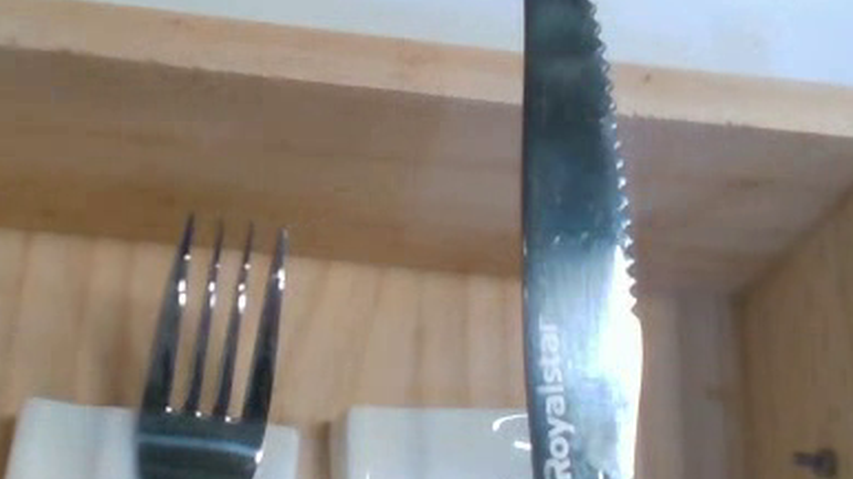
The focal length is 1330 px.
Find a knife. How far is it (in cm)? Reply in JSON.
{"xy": [577, 261], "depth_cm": 17.4}
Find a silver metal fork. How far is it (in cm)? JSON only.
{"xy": [197, 458], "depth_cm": 33.6}
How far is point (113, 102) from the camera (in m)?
0.324
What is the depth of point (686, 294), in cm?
40.0
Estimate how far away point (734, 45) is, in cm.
47.1
